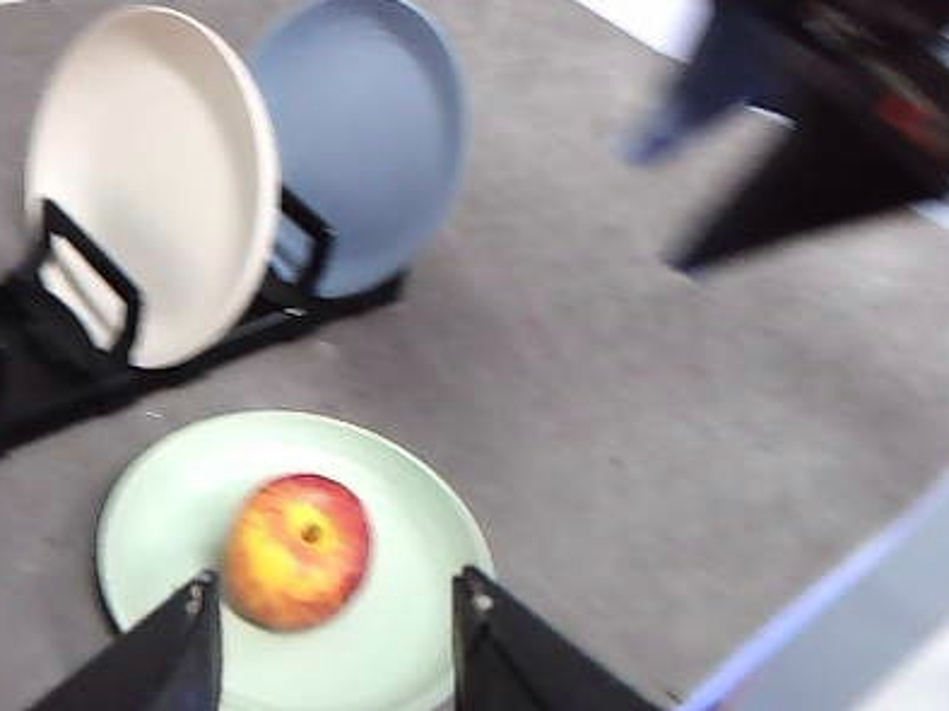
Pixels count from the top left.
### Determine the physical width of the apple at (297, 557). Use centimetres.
Approx. 6.7 centimetres.

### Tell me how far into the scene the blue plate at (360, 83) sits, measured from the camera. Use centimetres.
Approx. 72.5 centimetres.

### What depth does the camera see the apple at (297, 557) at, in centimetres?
Approx. 50.3 centimetres.

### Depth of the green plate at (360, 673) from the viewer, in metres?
Approx. 0.533 metres.

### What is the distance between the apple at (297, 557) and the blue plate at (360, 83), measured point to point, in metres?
Approx. 0.359 metres.

